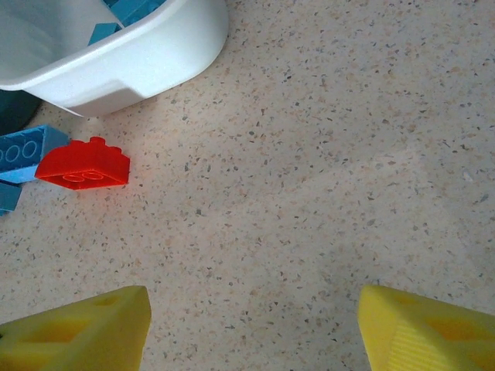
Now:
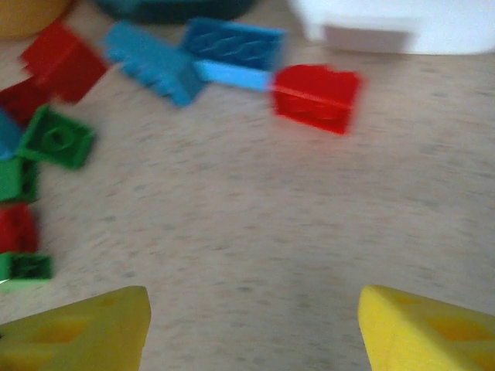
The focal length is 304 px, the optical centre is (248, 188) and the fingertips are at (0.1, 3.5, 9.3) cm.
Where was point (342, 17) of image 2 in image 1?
[72, 98]
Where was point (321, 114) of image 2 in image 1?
[91, 179]
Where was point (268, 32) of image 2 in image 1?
[34, 130]
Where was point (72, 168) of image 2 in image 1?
out of view
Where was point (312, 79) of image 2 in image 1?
[66, 157]
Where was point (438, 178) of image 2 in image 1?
[198, 188]
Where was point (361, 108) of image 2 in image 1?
[134, 155]
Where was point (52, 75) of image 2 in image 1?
out of view
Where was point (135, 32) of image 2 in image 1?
out of view
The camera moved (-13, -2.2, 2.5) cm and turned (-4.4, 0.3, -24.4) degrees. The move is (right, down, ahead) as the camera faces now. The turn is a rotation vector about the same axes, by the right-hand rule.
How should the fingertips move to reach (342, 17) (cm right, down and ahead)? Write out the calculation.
Same point in image 1: (72, 98)
Lens distortion: small
With the camera's turn undone = (72, 98) rotated by (4.4, -0.3, 24.4) degrees = (124, 4)
Disparity in x = 124 - 342 = -218 px
Pixels from centre = 124 - 248 = -124 px
Depth = (focal length * move right - pixels from centre * move ahead) / disparity = (304 * (-13) - (-124) * 2.5) / (-218) = (-3952 - (-310)) / (-218) = -3642 / (-218) = 16.7 cm
Right of the camera = (x - centre x) * depth / focal length = (342 - 248) * 16.7 / 304 = 5.2 cm
Down from the camera = (y - centre y) * depth / focal length = (17 - 188) * 16.7 / 304 = -9.4 cm
Offset = (right, down, depth) - fingertips = (5.2, -9.4, 16.7) - (0.1, 3.5, 9.3) = (5.1, -12.9, 7.4) cm
Between the fingers? no
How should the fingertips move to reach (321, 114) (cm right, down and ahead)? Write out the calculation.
Same point in image 1: (91, 179)
Lens distortion: small
With the camera's turn undone = (91, 179) rotated by (4.4, -0.3, 24.4) degrees = (110, 91)
Disparity in x = 110 - 321 = -211 px
Pixels from centre = 110 - 248 = -138 px
Depth = (focal length * move right - pixels from centre * move ahead) / disparity = (304 * (-13) - (-138) * 2.5) / (-211) = (-3952 - (-345)) / (-211) = -3607 / (-211) = 17.1 cm
Right of the camera = (x - centre x) * depth / focal length = (321 - 248) * 17.1 / 304 = 4.1 cm
Down from the camera = (y - centre y) * depth / focal length = (114 - 188) * 17.1 / 304 = -4.2 cm
Offset = (right, down, depth) - fingertips = (4.1, -4.2, 17.1) - (0.1, 3.5, 9.3) = (4.0, -7.7, 7.8) cm
Between the fingers? no
